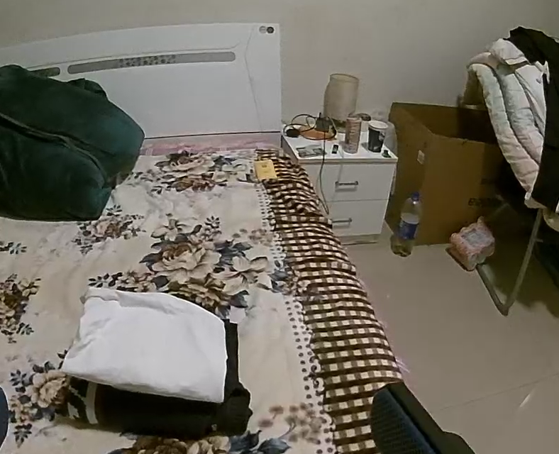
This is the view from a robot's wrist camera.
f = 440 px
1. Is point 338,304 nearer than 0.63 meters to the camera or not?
No
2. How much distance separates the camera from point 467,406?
Estimated at 146.3 centimeters.
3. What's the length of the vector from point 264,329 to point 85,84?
About 134.9 centimeters apart.
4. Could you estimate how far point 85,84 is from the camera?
About 167.0 centimeters from the camera.
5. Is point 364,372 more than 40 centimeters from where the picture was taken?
Yes
